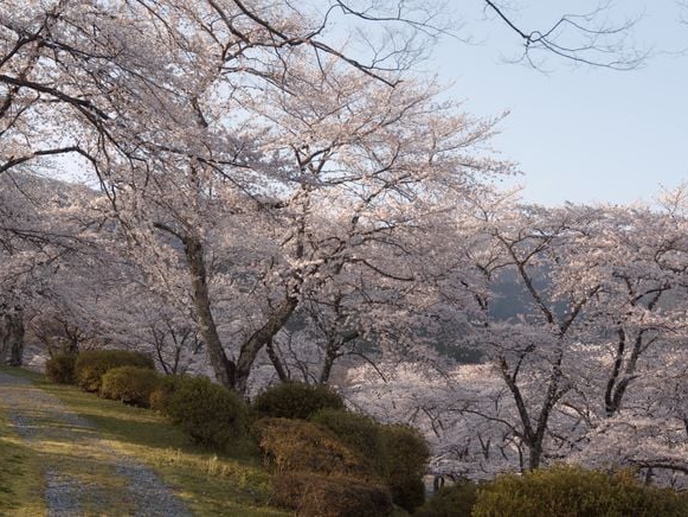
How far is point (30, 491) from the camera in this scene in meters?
8.14

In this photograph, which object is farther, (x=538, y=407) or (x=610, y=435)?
(x=538, y=407)

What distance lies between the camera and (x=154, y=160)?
777 centimetres

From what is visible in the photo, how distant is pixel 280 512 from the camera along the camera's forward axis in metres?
8.63

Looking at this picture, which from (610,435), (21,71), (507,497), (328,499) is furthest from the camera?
(610,435)

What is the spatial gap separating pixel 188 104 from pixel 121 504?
654 cm

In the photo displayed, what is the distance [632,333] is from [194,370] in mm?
21723

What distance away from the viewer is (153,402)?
1553 centimetres

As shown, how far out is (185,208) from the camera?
9322mm

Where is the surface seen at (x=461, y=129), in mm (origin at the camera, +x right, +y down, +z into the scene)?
(3024, -3314, 17461)

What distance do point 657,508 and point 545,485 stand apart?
1.00m

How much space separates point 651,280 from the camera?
52.5 ft

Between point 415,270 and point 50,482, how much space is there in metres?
9.63

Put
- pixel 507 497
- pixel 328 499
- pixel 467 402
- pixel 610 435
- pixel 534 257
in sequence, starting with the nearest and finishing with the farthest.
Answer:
pixel 507 497, pixel 328 499, pixel 610 435, pixel 534 257, pixel 467 402

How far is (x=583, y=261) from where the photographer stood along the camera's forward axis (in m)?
17.3

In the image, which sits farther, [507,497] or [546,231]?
[546,231]

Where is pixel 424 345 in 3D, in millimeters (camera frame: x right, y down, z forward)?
(2170, 2344, 18249)

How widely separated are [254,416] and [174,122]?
6.93m

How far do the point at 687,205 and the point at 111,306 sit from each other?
84.8 feet

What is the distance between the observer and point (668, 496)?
6258 millimetres

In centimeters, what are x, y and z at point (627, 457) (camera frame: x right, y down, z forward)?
(637, 446, 1521)

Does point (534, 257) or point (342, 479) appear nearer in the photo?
point (342, 479)

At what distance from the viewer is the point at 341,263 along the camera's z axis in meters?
16.1
